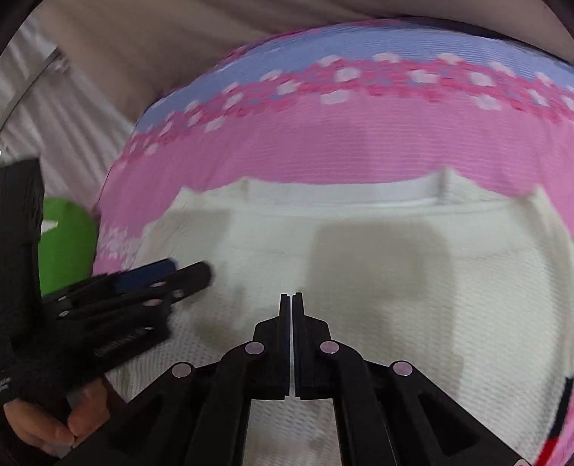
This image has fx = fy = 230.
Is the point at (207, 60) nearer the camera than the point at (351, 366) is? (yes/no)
no
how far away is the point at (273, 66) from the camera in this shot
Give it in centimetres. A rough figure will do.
About 37 cm.
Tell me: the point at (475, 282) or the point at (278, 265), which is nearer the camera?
The point at (475, 282) sits closer.
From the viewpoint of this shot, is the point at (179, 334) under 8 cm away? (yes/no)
no
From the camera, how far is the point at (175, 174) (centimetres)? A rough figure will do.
34 cm or so.
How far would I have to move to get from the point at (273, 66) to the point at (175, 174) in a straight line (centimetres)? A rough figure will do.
Roughly 27 cm.
